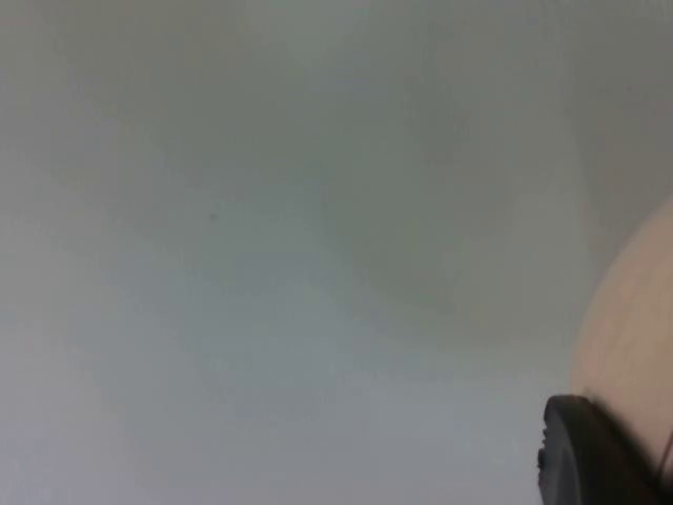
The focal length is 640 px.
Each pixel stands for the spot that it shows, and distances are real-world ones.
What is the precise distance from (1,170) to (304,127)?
96 mm

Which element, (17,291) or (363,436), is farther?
(363,436)

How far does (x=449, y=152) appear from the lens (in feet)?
0.691

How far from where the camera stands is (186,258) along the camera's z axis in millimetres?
215

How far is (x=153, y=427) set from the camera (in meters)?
0.226

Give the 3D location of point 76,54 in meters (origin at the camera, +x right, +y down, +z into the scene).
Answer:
(-0.081, -0.064, 0.198)

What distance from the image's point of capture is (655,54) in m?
0.213

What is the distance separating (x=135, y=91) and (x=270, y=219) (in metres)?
0.058

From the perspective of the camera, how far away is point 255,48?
0.203m

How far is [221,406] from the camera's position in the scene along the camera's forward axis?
22.7 cm

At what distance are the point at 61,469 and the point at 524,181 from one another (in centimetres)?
18.7

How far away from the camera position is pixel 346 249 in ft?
0.718

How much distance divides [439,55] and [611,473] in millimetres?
149

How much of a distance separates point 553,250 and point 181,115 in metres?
0.132

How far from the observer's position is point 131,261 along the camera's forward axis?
0.700ft

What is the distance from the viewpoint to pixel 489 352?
23.1cm

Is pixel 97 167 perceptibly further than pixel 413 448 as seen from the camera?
No

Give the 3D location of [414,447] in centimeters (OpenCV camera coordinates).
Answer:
(2.7, 6.7, 23.7)

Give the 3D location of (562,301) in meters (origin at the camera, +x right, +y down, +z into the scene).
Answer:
(0.078, 0.013, 0.229)

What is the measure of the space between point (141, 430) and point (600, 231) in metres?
0.173

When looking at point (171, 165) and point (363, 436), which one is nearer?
point (171, 165)
